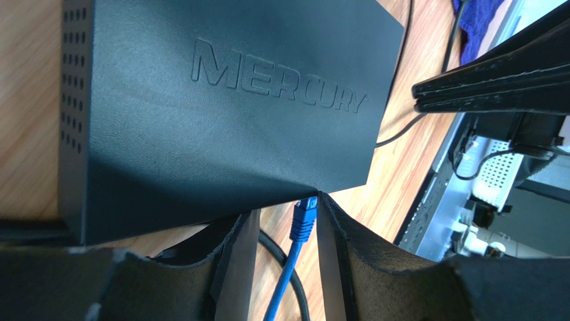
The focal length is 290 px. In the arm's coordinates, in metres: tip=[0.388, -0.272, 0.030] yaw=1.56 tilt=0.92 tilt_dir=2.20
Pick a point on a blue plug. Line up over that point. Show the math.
Blue plug: pixel (304, 218)
Where the gripper would land: (287, 200)
Offset right in the image ~ 0.012 m
Offset up in the image ~ -0.015 m
Image right, in the arm's axes = (cos(yaw), sin(yaw)) = (cos(1.56), sin(1.56)) = (0.011, 1.000)
Image up, in the arm's axes = (-sin(yaw), cos(yaw)) = (-1.000, 0.011)
Move = offset right * image right + offset up * image up = 0.012 * (0.011, 1.000) + (-0.015) * (-1.000, 0.011) = (0.015, 0.012) m
Target = tip + move = (0.388, -0.272) + (0.015, 0.012) = (0.403, -0.260) m
Length of the move = sqrt(0.015**2 + 0.012**2) = 0.019 m
Lined up before the move (within 0.02 m)? 0.019 < 0.02, so yes
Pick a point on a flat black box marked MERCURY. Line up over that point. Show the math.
Flat black box marked MERCURY: pixel (221, 100)
Where the gripper would land: (287, 200)
Offset right in the image ~ -0.044 m
Offset up in the image ~ 0.058 m
Image right, in the arm's axes = (cos(yaw), sin(yaw)) = (cos(1.56), sin(1.56)) = (0.011, 1.000)
Image up, in the arm's axes = (-sin(yaw), cos(yaw)) = (-1.000, 0.011)
Move = offset right * image right + offset up * image up = -0.044 * (0.011, 1.000) + 0.058 * (-1.000, 0.011) = (-0.058, -0.043) m
Target = tip + move = (0.388, -0.272) + (-0.058, -0.043) = (0.330, -0.315) m
Length of the move = sqrt((-0.058)**2 + (-0.043)**2) = 0.072 m
Lined up before the move (within 0.02 m)? 0.072 >= 0.02, so no
